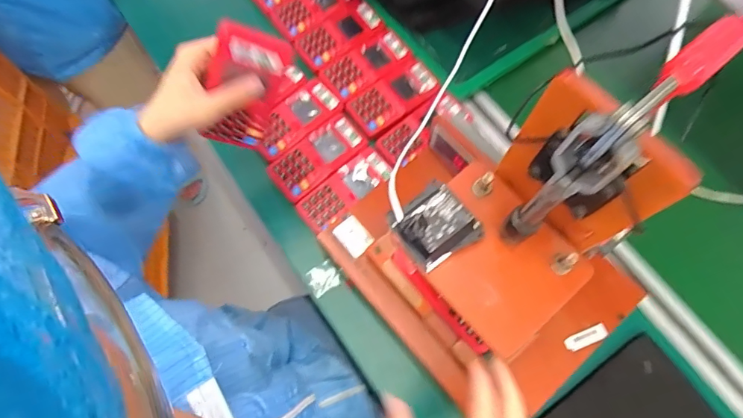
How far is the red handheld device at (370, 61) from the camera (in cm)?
60.2
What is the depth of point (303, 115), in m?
0.56
